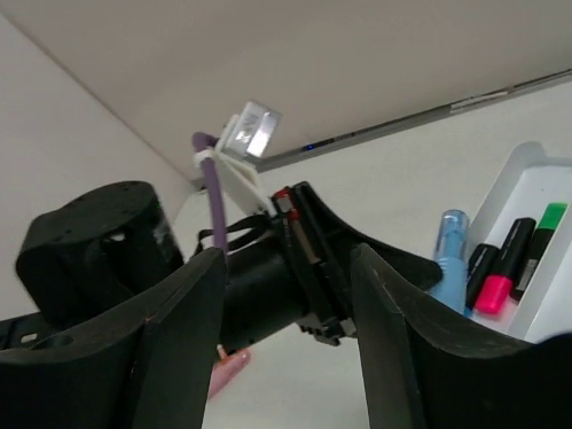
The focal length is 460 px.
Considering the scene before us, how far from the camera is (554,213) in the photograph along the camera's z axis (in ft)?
1.380

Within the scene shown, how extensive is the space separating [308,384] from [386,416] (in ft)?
1.407

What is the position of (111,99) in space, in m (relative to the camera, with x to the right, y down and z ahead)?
(-0.344, -0.228, 0.897)

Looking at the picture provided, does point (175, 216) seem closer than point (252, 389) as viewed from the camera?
No

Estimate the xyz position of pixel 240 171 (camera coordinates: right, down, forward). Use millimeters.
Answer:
(-26, -25, 260)

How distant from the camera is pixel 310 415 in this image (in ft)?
1.538

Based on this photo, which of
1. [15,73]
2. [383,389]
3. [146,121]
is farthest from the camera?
[146,121]

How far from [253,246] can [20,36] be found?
783 mm

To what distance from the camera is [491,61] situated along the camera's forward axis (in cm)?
59.5

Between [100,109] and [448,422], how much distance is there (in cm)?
96.3

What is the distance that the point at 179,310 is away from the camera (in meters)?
0.097

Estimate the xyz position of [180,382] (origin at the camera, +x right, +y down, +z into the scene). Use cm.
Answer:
(-2.2, 3.6, 9.8)

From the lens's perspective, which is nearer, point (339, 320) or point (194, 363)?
point (194, 363)

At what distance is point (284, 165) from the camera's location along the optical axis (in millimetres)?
845

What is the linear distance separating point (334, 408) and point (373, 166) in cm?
35.1

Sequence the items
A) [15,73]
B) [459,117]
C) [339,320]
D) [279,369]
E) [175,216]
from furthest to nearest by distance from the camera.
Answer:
1. [175,216]
2. [15,73]
3. [459,117]
4. [279,369]
5. [339,320]

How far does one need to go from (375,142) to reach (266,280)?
0.497 m

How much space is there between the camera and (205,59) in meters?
0.745

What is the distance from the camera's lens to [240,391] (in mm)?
549

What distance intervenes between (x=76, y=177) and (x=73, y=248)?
712 mm

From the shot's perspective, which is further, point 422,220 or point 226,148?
point 422,220

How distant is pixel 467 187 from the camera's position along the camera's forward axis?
0.532m

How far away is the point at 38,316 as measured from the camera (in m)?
0.271
